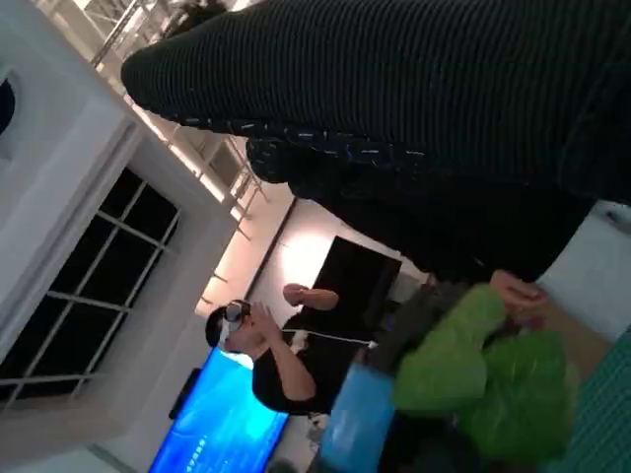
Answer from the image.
1. Please report the distance between the lens and the seated person at 265,361.
around 130 centimetres
2. What's the depth of the spot at pixel 264,364 in this frame?
around 130 centimetres
3. Distance from camera: which is greater, the spot at pixel 260,369 or the spot at pixel 466,260?
the spot at pixel 260,369
4. need distance the spot at pixel 397,231 to the seated person at 265,361
around 76 centimetres
5. Guess how far the spot at pixel 457,248 is from the lens.
around 76 centimetres
6. How far would I have to move to get from the spot at pixel 260,369 to the spot at pixel 466,260 in a straight line?
around 81 centimetres
7. Please tell me the depth of the spot at pixel 397,231 as seen from the camera.
around 76 centimetres
8. Say how far the spot at pixel 264,364 is from the spot at pixel 457,248.
around 80 centimetres
